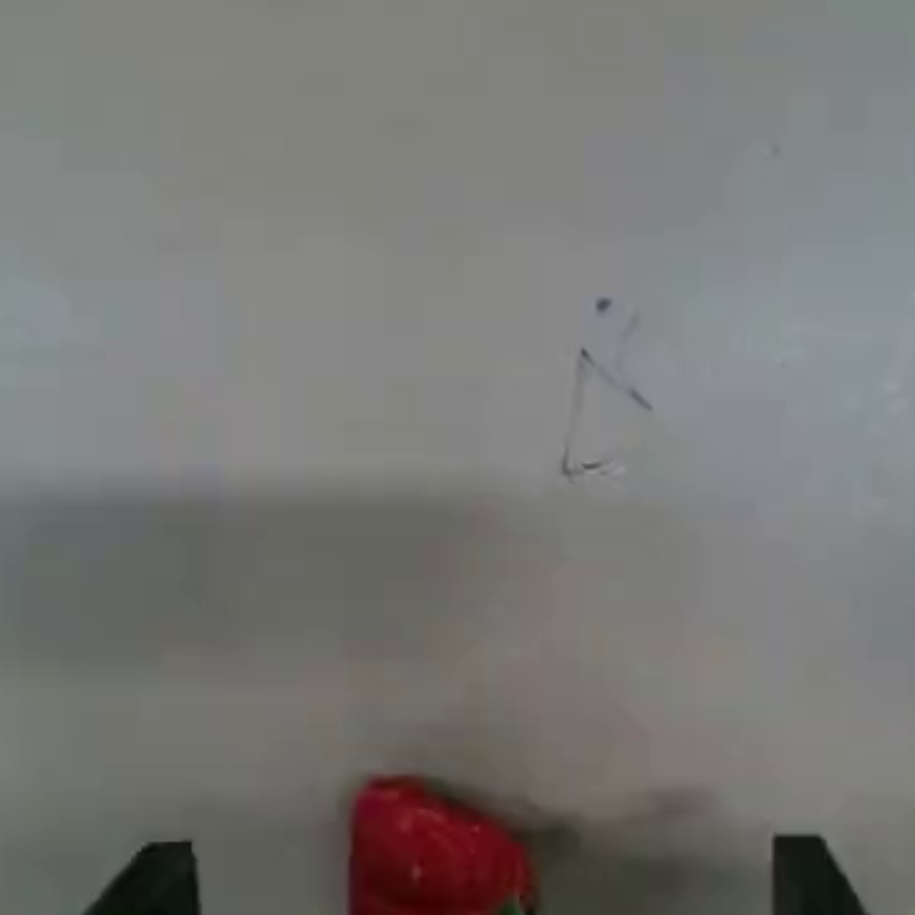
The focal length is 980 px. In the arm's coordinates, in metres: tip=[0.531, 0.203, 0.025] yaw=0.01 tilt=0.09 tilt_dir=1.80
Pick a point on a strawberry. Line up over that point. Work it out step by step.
Strawberry: at (437, 886)
Where the gripper would land: (496, 835)
Error right in the image ≈ -0.009 m
Error up in the image ≈ -0.007 m
Image right, in the arm's axes = (cos(yaw), sin(yaw)) = (cos(0.01), sin(0.01)) = (1.000, 0.010)
Image up, in the arm's axes = (-sin(yaw), cos(yaw)) = (-0.010, 1.000)
Move = error right × image right + error up × image up = -0.009 × (1.000, 0.010) + (-0.007) × (-0.010, 1.000) = (-0.009, -0.007) m
New position = tip + move = (0.531, 0.203) + (-0.009, -0.007) = (0.522, 0.196) m
Length of the move = √((-0.009)² + (-0.007)²) = 0.011 m
Lined up already (within 0.02 m)? 0.011 < 0.02, so yes
